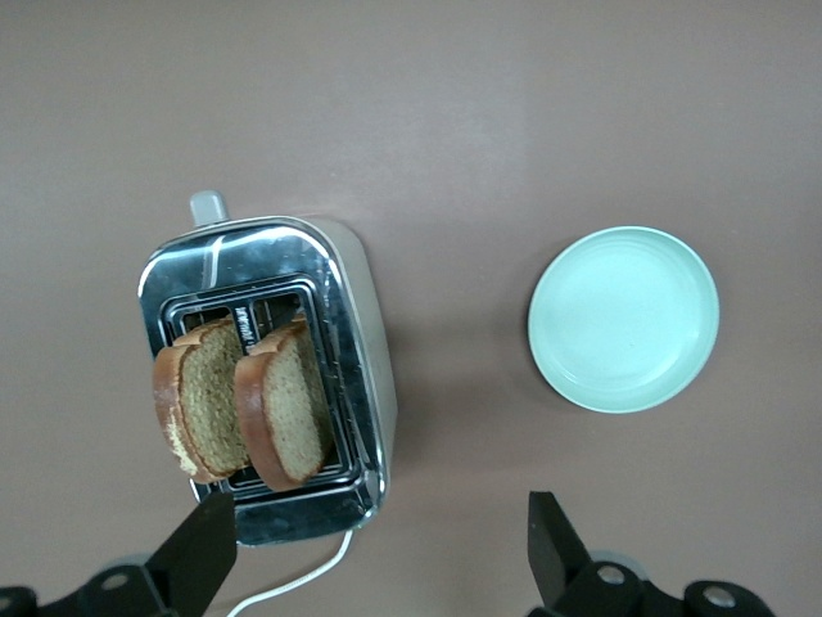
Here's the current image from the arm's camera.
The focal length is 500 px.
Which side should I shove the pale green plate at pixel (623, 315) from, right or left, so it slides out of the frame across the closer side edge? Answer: left
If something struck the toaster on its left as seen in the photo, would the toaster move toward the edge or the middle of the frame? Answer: the middle
